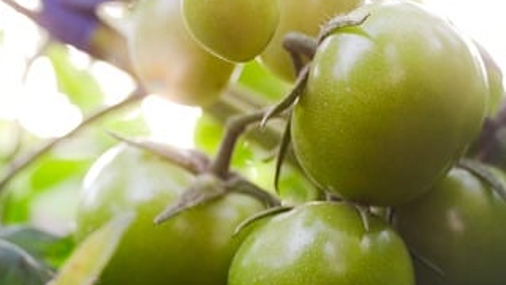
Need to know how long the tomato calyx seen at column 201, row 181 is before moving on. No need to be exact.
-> 2 inches
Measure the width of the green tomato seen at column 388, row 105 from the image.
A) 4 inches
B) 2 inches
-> B
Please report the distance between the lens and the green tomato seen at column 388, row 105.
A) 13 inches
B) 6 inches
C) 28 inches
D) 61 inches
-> A
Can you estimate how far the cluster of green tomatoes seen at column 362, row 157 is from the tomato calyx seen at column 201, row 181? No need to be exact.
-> 2 inches
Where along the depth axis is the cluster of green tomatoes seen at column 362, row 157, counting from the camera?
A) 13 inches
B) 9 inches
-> A
